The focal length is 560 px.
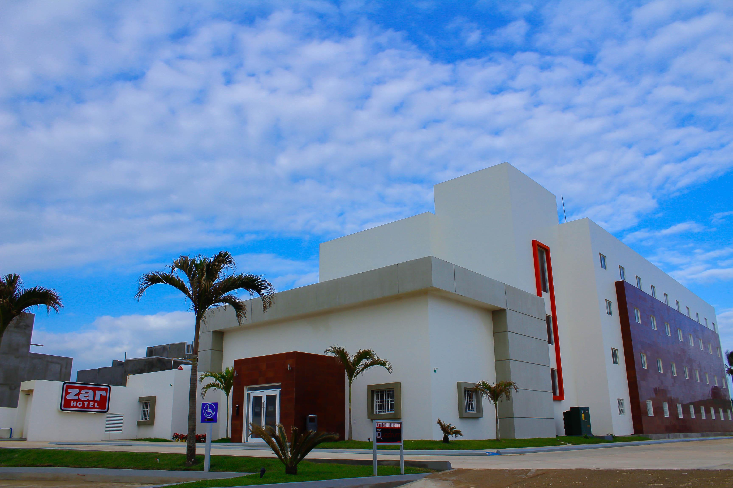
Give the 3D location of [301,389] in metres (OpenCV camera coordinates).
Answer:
(-2.74, 6.16, 23.66)

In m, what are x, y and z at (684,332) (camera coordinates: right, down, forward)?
(27.28, 7.56, 48.06)

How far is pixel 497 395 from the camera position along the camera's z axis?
24234 mm

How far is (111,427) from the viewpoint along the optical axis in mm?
31297

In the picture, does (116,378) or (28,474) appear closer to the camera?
(28,474)

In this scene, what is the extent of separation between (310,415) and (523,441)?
9.35 m

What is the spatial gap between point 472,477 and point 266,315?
20.4 metres

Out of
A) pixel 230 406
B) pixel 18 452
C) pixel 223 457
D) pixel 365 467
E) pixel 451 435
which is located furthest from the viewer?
pixel 230 406

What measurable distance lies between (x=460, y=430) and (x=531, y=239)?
13.9 meters

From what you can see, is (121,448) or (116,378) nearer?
(121,448)

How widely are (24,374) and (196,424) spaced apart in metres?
22.3

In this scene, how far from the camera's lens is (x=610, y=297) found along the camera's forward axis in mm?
35969

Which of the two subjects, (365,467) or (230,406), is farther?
(230,406)

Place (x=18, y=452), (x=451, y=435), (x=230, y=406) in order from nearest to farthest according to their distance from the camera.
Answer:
1. (x=18, y=452)
2. (x=451, y=435)
3. (x=230, y=406)

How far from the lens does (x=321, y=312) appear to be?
28531 millimetres

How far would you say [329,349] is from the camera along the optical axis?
83.9ft

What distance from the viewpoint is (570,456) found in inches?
672

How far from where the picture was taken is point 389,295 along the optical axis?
990 inches

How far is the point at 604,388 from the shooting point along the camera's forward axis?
3275 centimetres

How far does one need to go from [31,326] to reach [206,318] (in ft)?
77.0

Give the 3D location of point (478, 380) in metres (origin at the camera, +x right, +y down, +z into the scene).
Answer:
(5.21, 6.33, 26.00)

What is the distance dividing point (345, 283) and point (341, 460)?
13.4 m

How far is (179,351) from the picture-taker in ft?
176
